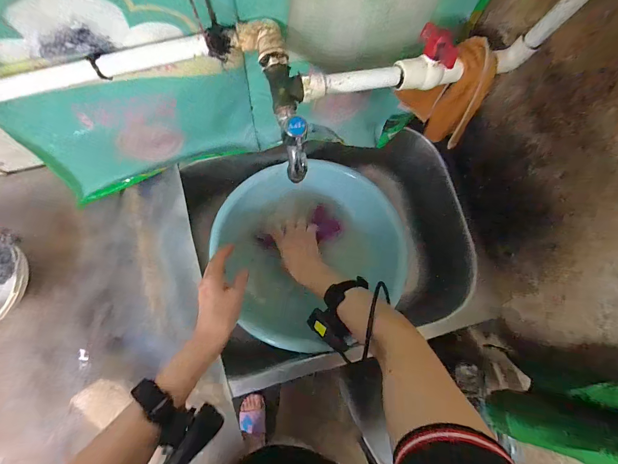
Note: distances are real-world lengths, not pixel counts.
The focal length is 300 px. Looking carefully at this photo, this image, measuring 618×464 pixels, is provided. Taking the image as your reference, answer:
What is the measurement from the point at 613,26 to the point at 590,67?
0.125 feet

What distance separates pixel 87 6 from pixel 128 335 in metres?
0.40

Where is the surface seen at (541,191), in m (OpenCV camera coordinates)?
(0.333, -0.058, 0.434)

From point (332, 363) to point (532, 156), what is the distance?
0.42 meters

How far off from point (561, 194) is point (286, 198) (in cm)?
42.2

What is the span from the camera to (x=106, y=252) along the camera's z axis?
46.2 centimetres

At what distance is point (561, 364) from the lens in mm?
530

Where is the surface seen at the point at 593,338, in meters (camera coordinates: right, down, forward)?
(0.435, 0.163, 0.463)

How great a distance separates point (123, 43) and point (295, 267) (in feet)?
1.29

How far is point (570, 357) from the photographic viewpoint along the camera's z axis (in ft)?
1.67

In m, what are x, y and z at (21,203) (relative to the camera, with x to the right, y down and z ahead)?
(-0.459, -0.046, 0.484)

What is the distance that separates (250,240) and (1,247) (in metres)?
0.34

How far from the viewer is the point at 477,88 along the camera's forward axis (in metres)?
0.37

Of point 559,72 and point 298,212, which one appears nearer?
point 559,72

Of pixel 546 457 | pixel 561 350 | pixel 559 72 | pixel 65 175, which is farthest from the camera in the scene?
pixel 546 457

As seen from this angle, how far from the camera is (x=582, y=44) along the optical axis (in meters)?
0.33

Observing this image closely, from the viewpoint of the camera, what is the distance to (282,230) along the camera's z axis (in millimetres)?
589

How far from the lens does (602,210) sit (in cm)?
38.0

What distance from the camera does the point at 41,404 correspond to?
1.379 ft

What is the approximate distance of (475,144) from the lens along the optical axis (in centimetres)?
50.6

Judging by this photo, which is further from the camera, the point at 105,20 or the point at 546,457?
the point at 546,457

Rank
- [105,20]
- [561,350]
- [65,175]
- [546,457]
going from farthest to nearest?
1. [546,457]
2. [561,350]
3. [65,175]
4. [105,20]

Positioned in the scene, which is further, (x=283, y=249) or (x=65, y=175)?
(x=283, y=249)
